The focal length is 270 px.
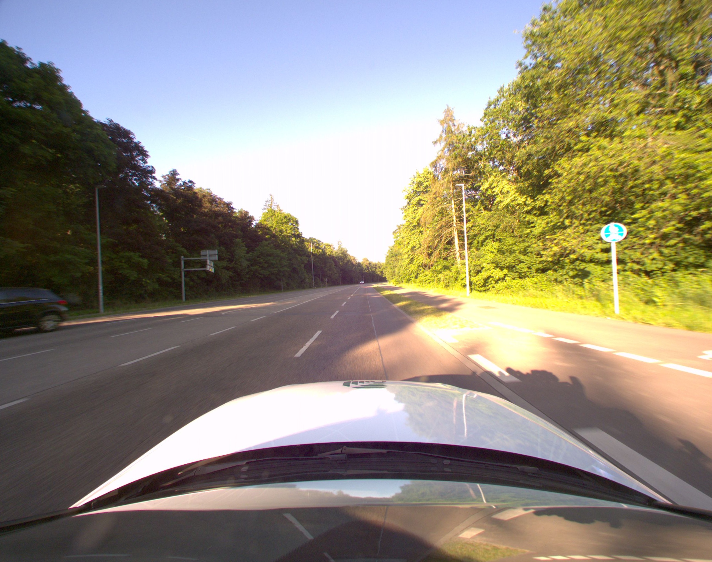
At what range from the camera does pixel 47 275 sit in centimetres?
1609

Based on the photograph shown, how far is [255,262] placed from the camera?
43.4 metres

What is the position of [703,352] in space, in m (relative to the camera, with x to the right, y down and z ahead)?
(5.98, 1.26, 4.65)

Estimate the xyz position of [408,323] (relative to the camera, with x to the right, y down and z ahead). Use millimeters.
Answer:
(1757, 1597, 9818)

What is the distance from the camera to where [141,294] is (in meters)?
23.0

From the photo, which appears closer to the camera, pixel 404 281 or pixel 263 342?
pixel 263 342

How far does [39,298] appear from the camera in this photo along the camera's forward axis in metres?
9.62

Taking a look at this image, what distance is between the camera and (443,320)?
32.8ft

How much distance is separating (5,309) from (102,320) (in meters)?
4.46

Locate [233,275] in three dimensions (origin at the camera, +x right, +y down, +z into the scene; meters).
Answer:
(-17.50, -0.54, 36.55)

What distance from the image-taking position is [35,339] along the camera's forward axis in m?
8.12

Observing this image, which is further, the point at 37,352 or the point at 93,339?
the point at 93,339

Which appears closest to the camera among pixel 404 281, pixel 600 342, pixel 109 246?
pixel 600 342

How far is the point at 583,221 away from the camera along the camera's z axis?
1436cm

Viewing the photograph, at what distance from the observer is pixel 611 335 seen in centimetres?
622

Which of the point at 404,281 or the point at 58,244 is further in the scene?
the point at 404,281

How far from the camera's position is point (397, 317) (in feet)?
37.3

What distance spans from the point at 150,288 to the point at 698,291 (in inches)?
1290

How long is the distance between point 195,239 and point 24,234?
13.9 metres

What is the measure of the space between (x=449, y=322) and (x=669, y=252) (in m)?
10.1

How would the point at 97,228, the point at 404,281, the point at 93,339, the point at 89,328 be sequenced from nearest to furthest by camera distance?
the point at 93,339 < the point at 89,328 < the point at 97,228 < the point at 404,281

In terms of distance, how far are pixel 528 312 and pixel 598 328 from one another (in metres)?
3.52

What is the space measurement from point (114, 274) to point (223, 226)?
17.1 metres
